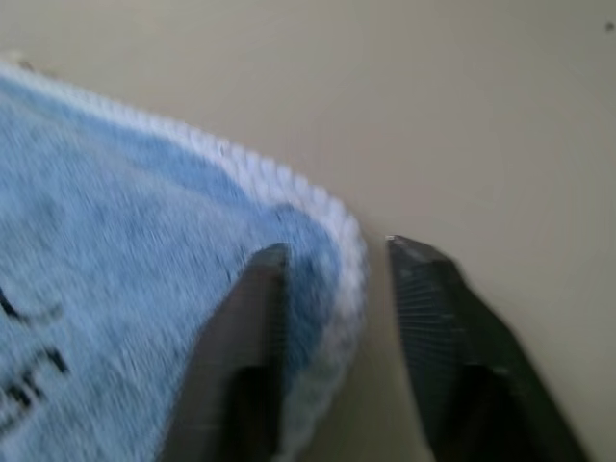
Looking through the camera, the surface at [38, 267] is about 10.0 cm away.
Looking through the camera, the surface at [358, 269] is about 9.9 cm away.
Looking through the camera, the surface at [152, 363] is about 8.4 cm away.
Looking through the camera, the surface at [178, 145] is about 12.3 cm away.
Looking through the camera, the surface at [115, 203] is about 10.9 cm away.
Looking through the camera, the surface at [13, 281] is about 9.8 cm away.
